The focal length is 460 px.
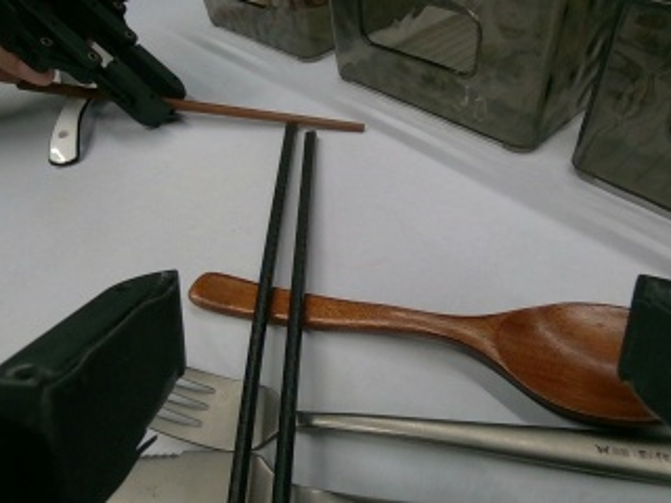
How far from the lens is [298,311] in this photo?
0.549ft

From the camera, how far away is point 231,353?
169 millimetres

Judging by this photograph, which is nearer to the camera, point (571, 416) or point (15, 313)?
point (571, 416)

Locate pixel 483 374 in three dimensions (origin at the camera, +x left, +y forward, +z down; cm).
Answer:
(-4.9, 14.8, 4.0)

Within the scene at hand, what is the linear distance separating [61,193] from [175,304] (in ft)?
0.74

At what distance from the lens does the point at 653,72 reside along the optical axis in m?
0.16

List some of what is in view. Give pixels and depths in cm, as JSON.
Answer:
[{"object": "chopstick", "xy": [256, 114], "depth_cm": 28.0}, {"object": "fork", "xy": [435, 430], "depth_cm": 13.4}, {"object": "wooden spoon", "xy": [539, 346], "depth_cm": 14.1}]

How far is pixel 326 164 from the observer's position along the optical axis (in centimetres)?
24.3

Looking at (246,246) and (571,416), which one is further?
(246,246)

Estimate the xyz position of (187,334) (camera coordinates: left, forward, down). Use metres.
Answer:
(0.057, 0.178, 0.032)

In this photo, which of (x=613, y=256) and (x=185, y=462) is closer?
(x=185, y=462)

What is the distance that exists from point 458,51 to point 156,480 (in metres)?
0.22

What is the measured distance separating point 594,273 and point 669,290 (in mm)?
100

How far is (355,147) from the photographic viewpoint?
249 mm

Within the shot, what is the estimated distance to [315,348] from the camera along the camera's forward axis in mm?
164

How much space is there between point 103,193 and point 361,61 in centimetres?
16.9

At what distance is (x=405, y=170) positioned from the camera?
229 mm

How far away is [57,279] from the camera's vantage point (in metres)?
0.21
